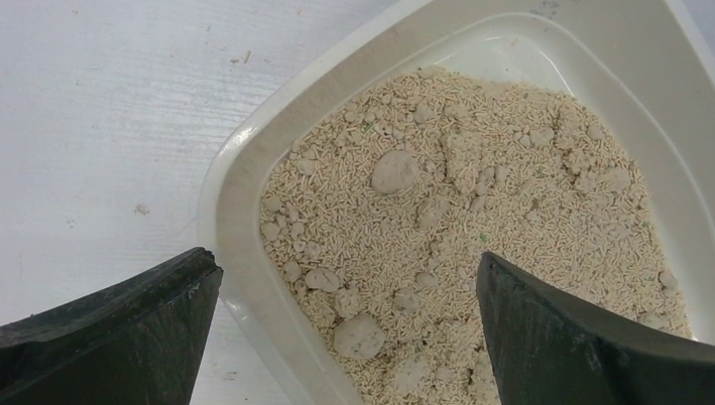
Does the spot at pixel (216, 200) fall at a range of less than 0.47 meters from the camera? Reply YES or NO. YES
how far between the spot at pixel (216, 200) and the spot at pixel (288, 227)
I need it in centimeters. About 7.5 centimeters, straight-line.
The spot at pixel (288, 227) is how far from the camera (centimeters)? Estimated at 26.6 centimeters.
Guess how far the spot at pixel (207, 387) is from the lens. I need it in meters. It's 0.279 meters away.
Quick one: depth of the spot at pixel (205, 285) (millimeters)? The camera is 135 millimeters from the spot at pixel (205, 285).
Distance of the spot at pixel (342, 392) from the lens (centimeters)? Approximately 26.1 centimeters.
